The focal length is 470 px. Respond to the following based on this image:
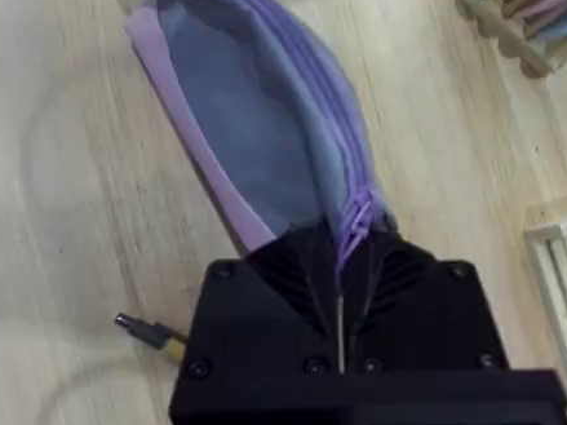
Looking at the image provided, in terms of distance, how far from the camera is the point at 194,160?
1.069ft

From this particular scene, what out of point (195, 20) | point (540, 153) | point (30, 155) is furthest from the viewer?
point (540, 153)

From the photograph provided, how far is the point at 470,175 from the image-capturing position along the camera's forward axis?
358mm

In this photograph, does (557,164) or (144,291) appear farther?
(557,164)

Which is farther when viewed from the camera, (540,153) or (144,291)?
(540,153)

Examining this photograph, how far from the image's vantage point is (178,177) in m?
0.323

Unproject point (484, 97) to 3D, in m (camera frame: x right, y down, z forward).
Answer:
(0.166, -0.095, 0.371)

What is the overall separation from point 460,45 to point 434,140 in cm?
8.8

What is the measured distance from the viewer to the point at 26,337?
0.296 meters

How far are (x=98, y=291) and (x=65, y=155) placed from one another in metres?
0.088

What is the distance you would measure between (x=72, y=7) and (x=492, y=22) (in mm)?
319

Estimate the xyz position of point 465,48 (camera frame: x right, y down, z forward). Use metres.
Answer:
(0.151, -0.137, 0.375)

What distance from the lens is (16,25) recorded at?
322 mm

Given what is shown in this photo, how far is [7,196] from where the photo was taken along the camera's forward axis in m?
0.305

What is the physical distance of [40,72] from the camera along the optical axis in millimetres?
319

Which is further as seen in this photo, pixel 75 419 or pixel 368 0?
pixel 368 0

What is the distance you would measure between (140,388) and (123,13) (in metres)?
0.246

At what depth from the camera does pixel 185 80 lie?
30.7 centimetres

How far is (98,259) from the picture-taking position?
30.8 cm

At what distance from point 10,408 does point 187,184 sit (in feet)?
0.529

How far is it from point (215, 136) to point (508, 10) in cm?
25.7

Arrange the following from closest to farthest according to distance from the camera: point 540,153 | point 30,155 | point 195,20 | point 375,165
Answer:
point 195,20 < point 30,155 < point 375,165 < point 540,153

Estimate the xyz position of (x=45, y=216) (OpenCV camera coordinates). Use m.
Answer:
(-0.143, 0.002, 0.307)
